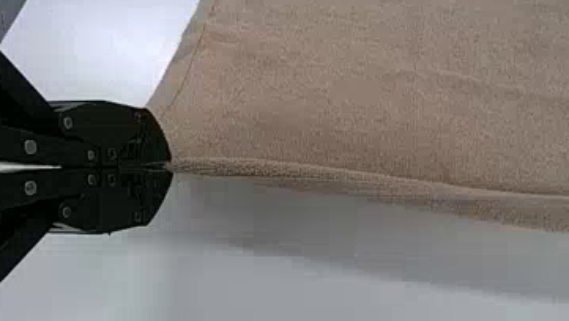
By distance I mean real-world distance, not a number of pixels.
Measured point to point, pixel (409, 233) and pixel (374, 238) are 1.0 in apart.
Comparing pixel (51, 313) with pixel (325, 21), the object at greater depth is pixel (325, 21).
In camera coordinates, pixel (374, 238) has a depth of 8.7 in.
